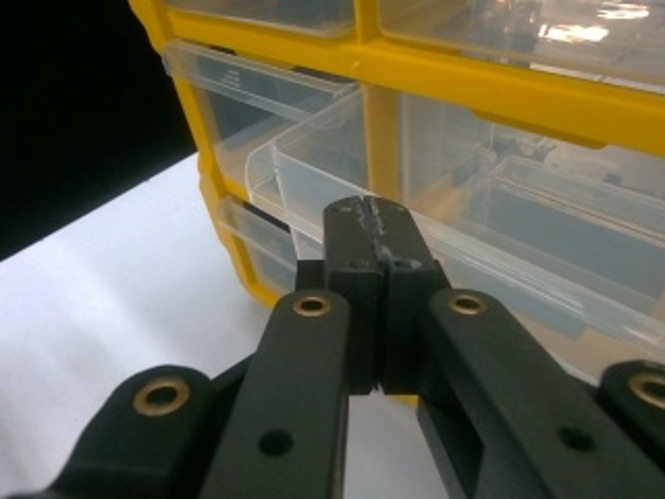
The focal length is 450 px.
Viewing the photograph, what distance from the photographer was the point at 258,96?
18.3cm

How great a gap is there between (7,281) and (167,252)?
0.490ft

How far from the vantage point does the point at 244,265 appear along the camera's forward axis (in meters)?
0.329

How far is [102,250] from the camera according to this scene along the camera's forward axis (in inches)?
16.95

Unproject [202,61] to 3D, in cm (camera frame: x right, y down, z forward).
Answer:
(-5.9, -8.6, 20.5)

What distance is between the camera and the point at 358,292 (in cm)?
8.6

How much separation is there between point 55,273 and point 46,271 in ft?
0.039

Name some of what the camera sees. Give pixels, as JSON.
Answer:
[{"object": "clear drawer", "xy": [514, 244]}]

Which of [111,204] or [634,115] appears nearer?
[634,115]

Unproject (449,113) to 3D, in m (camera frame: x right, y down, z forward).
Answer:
(0.043, -0.049, 0.164)

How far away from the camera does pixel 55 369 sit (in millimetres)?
334

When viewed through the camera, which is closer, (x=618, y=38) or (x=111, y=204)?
(x=618, y=38)

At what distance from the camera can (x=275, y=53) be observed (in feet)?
0.589

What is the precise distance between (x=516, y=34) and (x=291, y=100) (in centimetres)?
8.3

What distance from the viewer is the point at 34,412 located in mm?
309

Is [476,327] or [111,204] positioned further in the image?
[111,204]

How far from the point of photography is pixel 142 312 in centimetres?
36.7

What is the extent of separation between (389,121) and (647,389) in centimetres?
12.8
